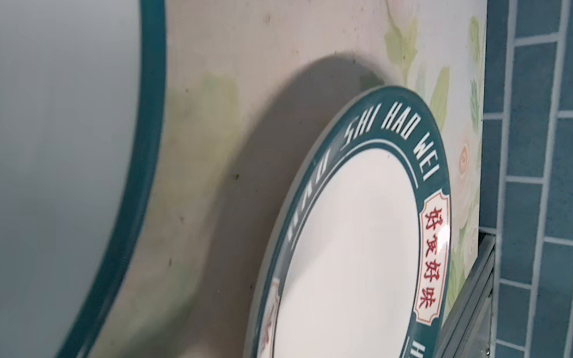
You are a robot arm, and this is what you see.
Measure the straight-line distance from the spot at (415, 96) to the spot at (76, 202). Answer in cm. No need to be exact. -> 14 centimetres
Depth order question: does the spot at (415, 96) come after the spot at (546, 259) going away from the camera? -> no
Does the camera see the spot at (404, 309) from a shorter distance than the spot at (108, 130)? -> no
What is the true 3D distance from the spot at (108, 130) to the spot at (546, 259), in cm? No need to be exact. -> 48 centimetres
From this vantage point, how far off is the spot at (187, 136), in cm? No need to be exact. -> 10 centimetres
Which one is closer to the lens, the spot at (419, 326) or the spot at (76, 202), in this image? -> the spot at (76, 202)
Not the pixel distance, the real one: how far is the spot at (187, 136) from the spot at (419, 326), in cm? No need to be exact. -> 19 centimetres
